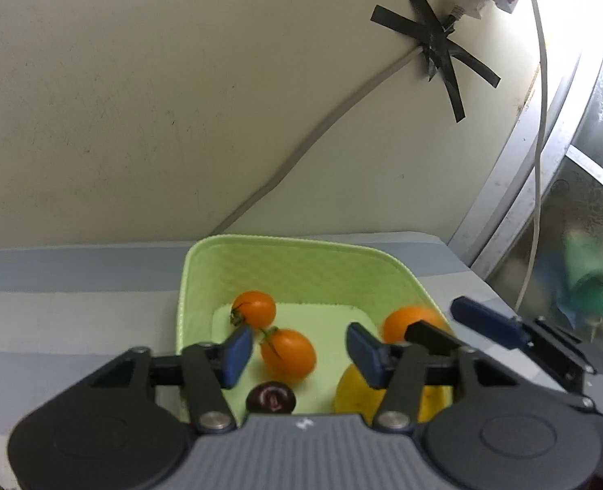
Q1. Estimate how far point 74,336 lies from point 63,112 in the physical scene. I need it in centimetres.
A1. 16.8 cm

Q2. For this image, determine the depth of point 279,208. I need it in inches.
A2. 12.5 in

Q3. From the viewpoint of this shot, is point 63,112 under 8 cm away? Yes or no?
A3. no

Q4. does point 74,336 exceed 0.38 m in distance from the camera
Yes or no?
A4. no

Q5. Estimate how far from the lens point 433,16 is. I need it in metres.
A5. 0.220 m

